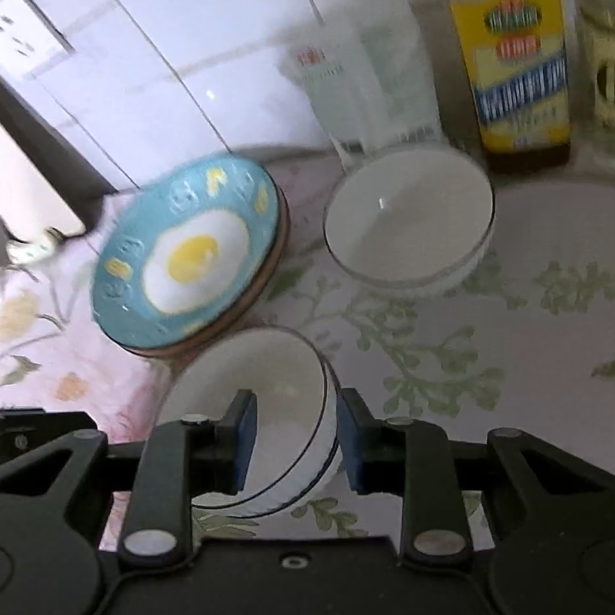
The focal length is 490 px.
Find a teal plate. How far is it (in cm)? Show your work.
Pixel: (176, 260)
Endpoints: (113, 340), (254, 163)
Span in pixels = sqrt((254 - 113)**2 + (340 - 163)**2) = 226 px
Actual span ~ 19.6 cm
Depth = focal length * actual span / span in pixels = 490 * 19.6 / 226 = 42.5 cm
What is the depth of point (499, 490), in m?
0.08
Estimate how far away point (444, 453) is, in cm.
8.4
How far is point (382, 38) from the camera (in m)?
0.32
